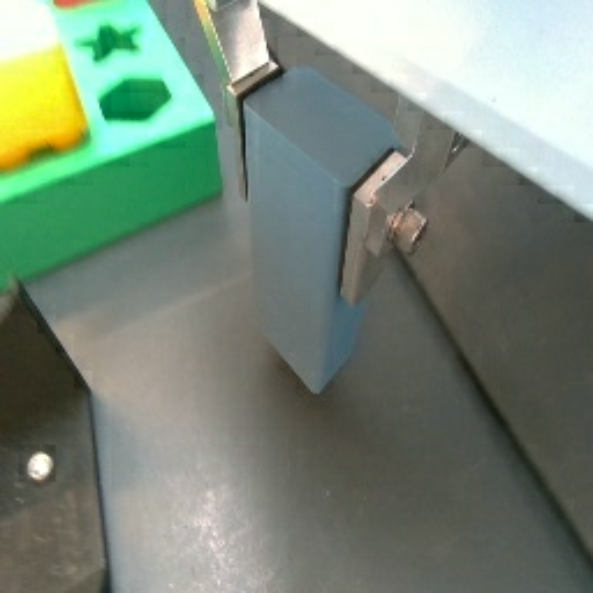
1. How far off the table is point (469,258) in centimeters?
3.1 centimeters
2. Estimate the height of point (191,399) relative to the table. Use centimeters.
0.0 centimeters
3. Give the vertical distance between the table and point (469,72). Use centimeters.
15.9 centimeters
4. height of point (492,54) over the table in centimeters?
16.1 centimeters
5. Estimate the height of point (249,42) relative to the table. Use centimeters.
13.2 centimeters
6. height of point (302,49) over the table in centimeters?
2.3 centimeters
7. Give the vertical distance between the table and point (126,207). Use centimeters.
1.8 centimeters
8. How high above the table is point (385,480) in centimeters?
0.0 centimeters
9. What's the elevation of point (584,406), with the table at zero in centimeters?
3.3 centimeters
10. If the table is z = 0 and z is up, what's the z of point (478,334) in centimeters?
1.7 centimeters
